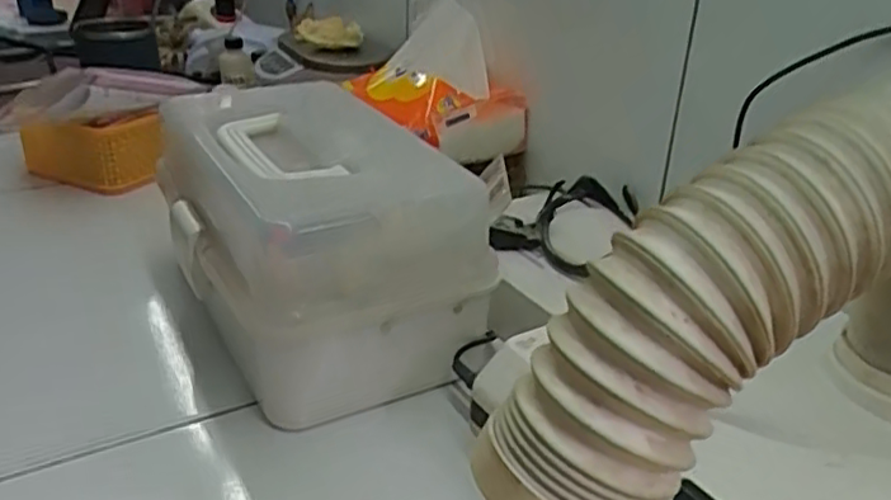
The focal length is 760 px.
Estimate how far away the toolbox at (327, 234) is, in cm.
50.4
